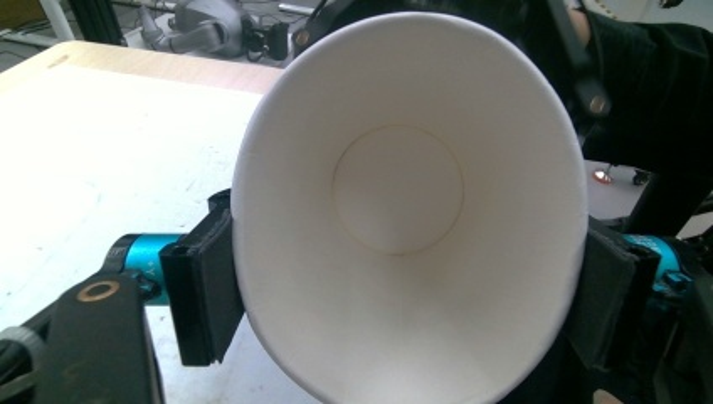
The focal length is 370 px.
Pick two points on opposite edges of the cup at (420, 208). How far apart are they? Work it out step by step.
True size: about 7.6 cm
Edges: (232, 208), (586, 208)
Apparent size = 586 - 232 = 354 px
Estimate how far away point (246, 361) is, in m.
0.23
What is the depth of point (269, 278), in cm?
8.3
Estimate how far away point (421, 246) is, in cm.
11.8
